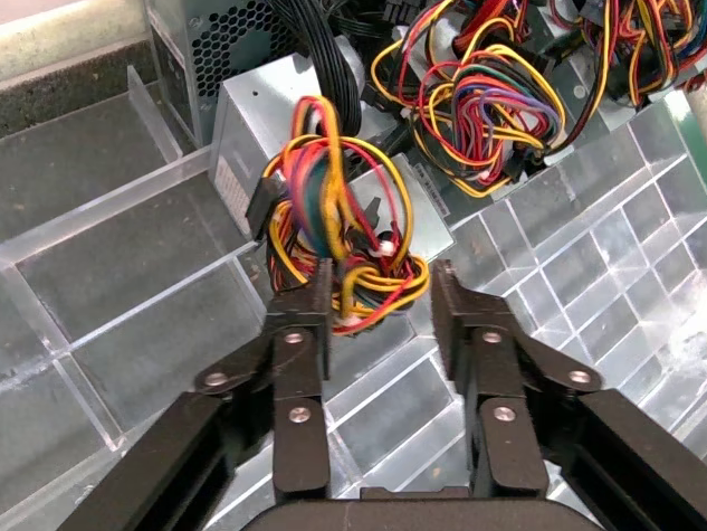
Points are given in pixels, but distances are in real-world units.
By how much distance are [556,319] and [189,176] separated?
334mm

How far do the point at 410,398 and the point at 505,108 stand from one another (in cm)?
25.9

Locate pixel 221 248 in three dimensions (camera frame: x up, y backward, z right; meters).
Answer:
(0.013, -0.370, -0.100)

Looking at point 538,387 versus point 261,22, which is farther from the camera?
point 261,22

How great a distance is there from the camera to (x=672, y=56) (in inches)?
11.50

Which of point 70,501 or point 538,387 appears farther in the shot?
point 70,501

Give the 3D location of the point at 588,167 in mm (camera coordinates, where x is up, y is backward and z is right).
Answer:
(103, -510, 246)

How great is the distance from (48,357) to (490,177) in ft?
0.999

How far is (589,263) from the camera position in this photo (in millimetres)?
501

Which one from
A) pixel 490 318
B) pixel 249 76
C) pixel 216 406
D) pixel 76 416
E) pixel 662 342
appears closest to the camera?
pixel 216 406

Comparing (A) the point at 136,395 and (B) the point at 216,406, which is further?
(A) the point at 136,395

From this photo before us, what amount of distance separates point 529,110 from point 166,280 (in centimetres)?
26.5

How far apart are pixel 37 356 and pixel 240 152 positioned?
0.194m

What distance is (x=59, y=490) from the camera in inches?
12.39

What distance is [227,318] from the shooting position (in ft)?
1.203

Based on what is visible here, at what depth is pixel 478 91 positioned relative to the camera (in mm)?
230

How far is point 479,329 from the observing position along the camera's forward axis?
0.121 meters

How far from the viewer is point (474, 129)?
0.773ft

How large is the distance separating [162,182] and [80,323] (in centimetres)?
11.2

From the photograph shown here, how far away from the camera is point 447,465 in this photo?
41.3cm

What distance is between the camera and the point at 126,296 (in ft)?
1.128

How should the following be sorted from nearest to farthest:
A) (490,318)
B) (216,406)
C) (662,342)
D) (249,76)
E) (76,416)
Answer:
(216,406), (490,318), (249,76), (76,416), (662,342)

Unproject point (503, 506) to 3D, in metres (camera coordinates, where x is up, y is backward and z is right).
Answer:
(-0.034, -0.068, 0.021)
